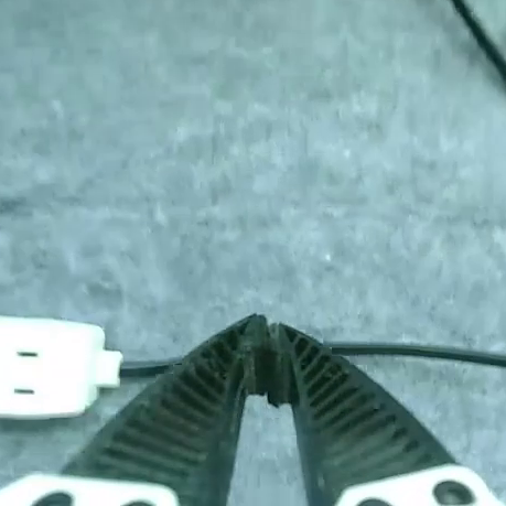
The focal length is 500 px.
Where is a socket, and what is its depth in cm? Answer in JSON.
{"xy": [20, 365], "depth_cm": 16.3}
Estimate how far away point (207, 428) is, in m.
0.089
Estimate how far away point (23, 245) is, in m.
0.186
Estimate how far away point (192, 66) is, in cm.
19.3
